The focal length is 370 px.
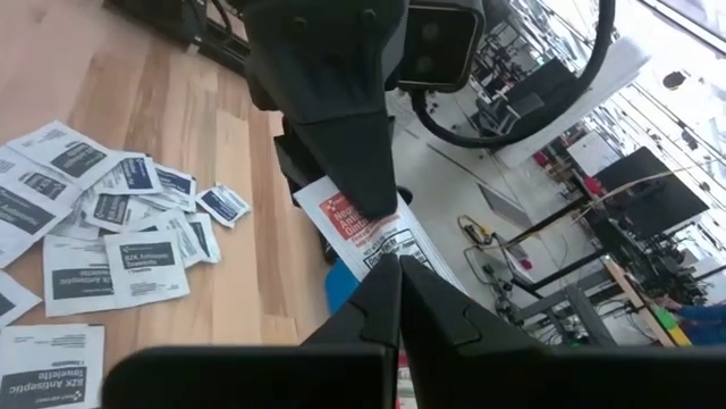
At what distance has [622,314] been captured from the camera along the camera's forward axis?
264.2cm

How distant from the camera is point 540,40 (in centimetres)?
441.8

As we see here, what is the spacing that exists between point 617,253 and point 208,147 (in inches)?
127.43

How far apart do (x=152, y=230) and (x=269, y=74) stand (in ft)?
0.78

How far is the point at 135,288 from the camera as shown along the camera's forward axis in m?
0.27

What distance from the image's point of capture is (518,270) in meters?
3.29

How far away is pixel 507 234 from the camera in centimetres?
407.5

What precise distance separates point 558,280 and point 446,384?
3.68 metres

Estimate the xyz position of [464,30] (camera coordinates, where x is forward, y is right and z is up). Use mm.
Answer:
(178, 49, 85)

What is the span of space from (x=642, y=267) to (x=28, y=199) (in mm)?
3387

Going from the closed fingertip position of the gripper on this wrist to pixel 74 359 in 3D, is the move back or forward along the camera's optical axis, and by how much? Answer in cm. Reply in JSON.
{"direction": "forward", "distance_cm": 11.1}

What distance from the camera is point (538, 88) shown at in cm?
447.7

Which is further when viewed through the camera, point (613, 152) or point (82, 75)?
point (613, 152)

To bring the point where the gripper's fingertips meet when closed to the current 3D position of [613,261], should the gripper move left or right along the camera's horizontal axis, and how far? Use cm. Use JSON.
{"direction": "right", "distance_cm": 181.3}

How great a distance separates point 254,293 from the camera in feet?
1.12

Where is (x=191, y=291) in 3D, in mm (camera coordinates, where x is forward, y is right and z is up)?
(299, -140, -70)

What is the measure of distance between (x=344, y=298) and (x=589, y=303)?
2.88 meters

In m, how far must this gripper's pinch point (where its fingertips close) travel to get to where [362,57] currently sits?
0.07

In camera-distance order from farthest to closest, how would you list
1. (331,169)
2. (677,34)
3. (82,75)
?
(677,34) > (82,75) > (331,169)

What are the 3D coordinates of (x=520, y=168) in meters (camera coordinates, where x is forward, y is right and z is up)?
(5.140, 2.195, 0.515)

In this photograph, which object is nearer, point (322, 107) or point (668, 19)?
point (322, 107)

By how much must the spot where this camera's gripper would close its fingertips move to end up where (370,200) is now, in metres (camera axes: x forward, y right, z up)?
(0.012, -0.008, 0.020)

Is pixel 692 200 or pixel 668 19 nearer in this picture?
pixel 692 200

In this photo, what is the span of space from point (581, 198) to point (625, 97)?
2.04 metres

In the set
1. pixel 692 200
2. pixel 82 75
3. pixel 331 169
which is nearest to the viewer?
pixel 331 169

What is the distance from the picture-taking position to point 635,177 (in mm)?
2816

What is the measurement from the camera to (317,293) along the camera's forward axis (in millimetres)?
396
